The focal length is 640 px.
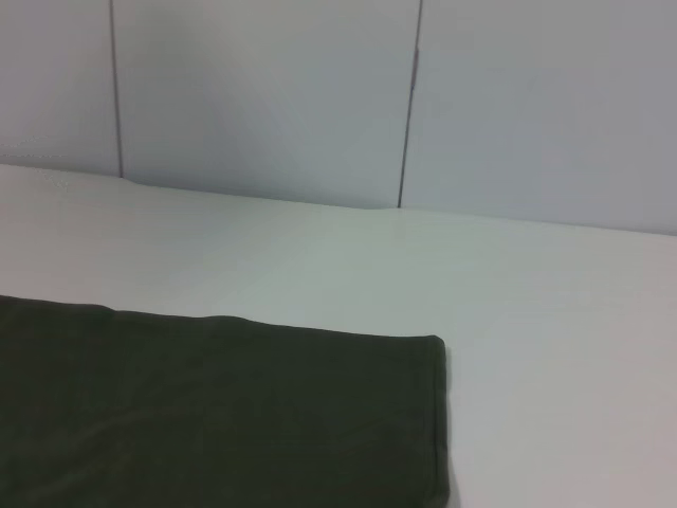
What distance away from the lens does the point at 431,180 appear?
839 mm

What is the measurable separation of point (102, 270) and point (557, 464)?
438mm

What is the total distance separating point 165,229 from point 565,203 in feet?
1.626

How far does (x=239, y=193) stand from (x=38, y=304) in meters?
0.386

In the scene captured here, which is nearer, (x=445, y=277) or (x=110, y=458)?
(x=110, y=458)

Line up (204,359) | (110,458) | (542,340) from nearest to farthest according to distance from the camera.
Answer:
(110,458) → (204,359) → (542,340)

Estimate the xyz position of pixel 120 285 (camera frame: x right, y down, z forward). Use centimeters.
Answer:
(-20.4, 2.6, 58.6)

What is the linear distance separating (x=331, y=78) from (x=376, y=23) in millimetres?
85

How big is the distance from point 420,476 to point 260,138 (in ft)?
1.921

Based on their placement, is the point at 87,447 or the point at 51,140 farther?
the point at 51,140

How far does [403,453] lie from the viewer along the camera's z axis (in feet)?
1.276

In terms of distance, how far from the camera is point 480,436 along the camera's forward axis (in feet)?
1.355

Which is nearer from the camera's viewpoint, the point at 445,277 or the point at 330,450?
the point at 330,450

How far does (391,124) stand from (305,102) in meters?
0.116

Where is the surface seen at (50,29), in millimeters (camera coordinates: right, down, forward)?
(-389, -301, 855)

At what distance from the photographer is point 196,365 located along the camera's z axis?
46.6 cm

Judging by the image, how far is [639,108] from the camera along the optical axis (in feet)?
2.511

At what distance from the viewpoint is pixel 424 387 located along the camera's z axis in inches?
17.91

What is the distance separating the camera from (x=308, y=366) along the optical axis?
0.475 metres

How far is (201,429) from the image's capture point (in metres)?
0.399

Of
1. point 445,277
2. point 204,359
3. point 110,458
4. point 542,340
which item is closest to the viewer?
point 110,458

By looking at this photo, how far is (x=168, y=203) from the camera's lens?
82.3 centimetres

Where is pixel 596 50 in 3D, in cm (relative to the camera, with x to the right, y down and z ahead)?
(29.1, -23.9, 74.9)
